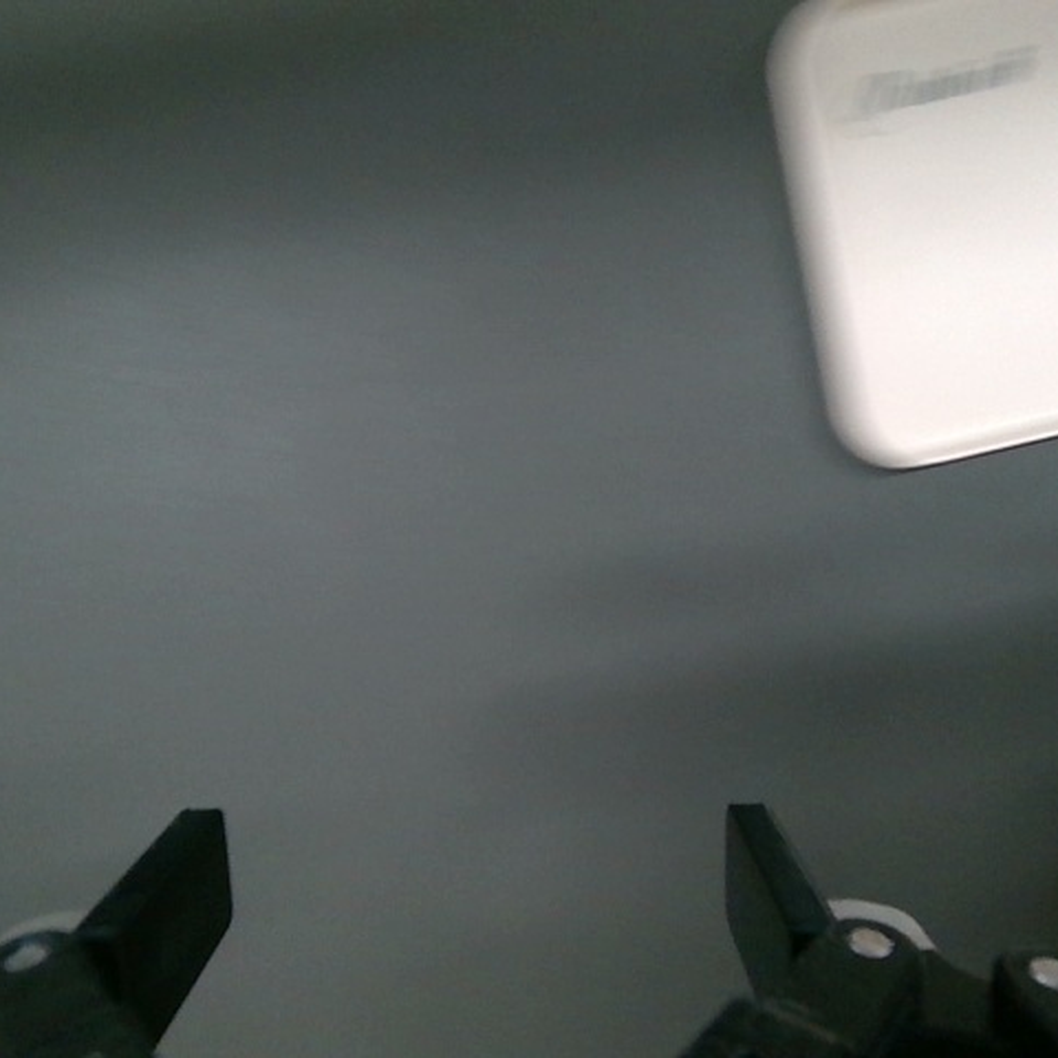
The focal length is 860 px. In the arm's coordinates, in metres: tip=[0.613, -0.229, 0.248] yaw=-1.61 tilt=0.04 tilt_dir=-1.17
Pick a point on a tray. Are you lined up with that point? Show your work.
Tray: pixel (1012, 221)
Spot straight below the gripper: (492, 630)
Error right in the picture: about 0.256 m
Error up in the picture: about 0.192 m
Picture right, in the arm's axes = (cos(yaw), sin(yaw)) = (cos(-1.61), sin(-1.61)) = (-0.039, -0.999)
Picture up, in the arm's axes = (-sin(yaw), cos(yaw)) = (0.999, -0.039)
Move = error right * picture right + error up * picture up = 0.256 * (-0.039, -0.999) + 0.192 * (0.999, -0.039) = (0.182, -0.263) m
Goal = tip + move = (0.613, -0.229) + (0.182, -0.263) = (0.795, -0.492) m
Length of the move = sqrt(0.182^2 + (-0.263)^2) = 0.320 m
Lined up (within 0.02 m)? 0.320 >= 0.02, so no
